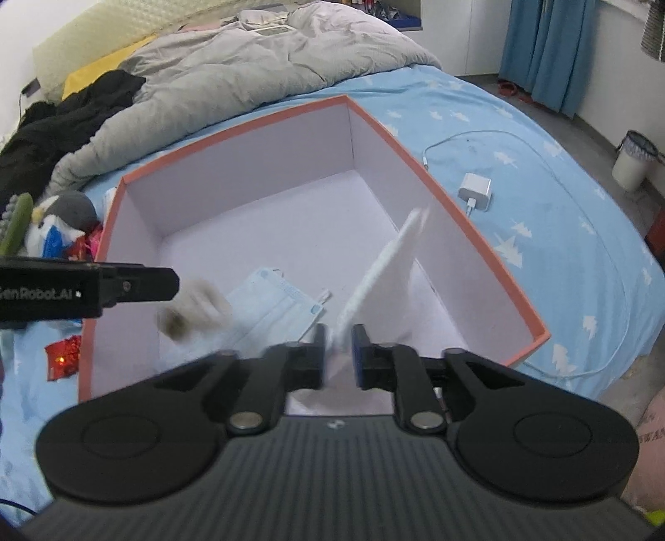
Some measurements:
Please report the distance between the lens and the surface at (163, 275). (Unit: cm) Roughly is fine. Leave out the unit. 20
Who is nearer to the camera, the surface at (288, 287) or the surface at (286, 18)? surface at (288, 287)
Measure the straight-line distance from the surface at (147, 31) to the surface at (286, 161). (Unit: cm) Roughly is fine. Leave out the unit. 171
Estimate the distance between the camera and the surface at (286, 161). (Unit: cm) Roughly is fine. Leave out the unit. 38
